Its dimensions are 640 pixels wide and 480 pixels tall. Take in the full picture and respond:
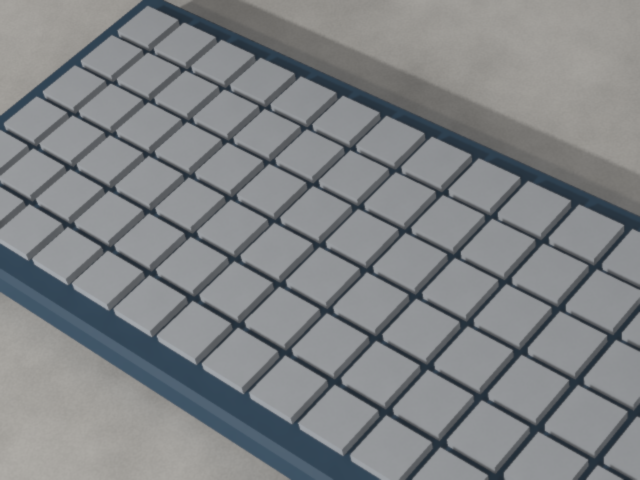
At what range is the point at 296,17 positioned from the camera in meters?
0.58

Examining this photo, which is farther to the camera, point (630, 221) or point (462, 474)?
point (630, 221)

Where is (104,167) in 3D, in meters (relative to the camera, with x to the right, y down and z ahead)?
(-0.072, -0.024, 0.517)

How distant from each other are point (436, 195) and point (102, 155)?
0.380ft

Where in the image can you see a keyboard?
(320,264)

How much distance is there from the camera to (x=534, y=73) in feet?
1.77

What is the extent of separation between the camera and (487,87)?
540 mm

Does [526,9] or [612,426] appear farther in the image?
[526,9]

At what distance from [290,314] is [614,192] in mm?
116

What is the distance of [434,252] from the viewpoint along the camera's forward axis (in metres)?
0.47

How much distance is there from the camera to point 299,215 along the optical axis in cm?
48.8

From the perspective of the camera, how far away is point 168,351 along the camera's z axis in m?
0.46

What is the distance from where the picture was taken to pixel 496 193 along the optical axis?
482 mm

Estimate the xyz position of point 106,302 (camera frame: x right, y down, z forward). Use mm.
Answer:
(-66, 19, 476)

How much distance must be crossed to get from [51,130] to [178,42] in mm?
57

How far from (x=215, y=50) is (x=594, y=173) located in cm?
14.2

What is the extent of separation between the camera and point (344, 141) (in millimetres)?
510

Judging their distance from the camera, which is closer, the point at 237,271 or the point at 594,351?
the point at 594,351
